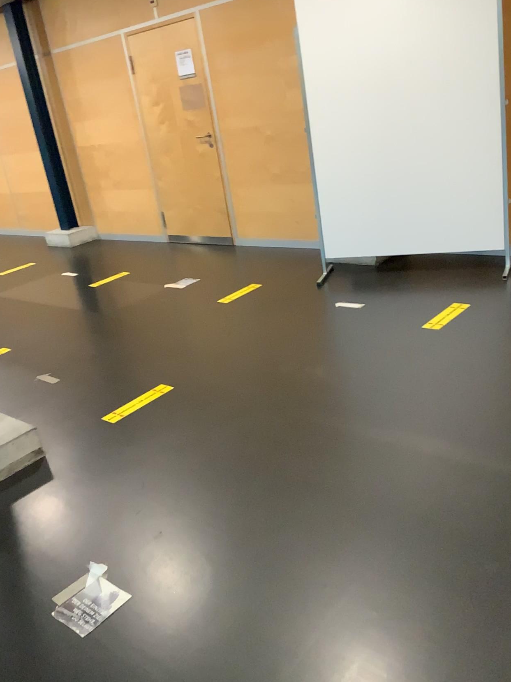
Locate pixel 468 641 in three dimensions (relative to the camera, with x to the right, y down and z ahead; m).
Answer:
(0.53, 0.75, 1.68)

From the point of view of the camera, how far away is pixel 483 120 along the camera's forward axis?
13.1 ft

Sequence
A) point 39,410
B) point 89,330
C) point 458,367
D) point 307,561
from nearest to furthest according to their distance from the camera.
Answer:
point 307,561, point 458,367, point 39,410, point 89,330

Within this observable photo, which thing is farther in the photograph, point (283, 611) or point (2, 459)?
point (2, 459)

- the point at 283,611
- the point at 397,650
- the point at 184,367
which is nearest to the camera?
the point at 397,650

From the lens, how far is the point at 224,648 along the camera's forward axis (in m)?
1.79

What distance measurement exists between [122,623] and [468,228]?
335 cm

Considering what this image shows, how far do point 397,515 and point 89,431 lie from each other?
156 centimetres

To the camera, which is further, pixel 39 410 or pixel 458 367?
pixel 39 410

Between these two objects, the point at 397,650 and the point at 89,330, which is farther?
the point at 89,330

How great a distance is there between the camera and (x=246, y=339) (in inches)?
153

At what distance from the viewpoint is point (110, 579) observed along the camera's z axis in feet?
6.89

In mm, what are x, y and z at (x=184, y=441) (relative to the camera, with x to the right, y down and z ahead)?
(-311, 437, 2876)

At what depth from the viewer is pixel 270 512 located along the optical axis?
2303mm

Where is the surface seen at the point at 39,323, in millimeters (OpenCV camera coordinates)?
(-1571, -124, 4731)

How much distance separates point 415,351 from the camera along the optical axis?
335 cm

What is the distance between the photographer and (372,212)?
450 centimetres

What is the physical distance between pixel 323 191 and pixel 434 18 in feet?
4.15

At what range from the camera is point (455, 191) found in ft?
13.9

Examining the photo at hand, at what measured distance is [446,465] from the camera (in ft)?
7.83

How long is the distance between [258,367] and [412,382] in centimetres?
83

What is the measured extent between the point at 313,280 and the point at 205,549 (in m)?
2.91

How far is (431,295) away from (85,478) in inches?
95.4
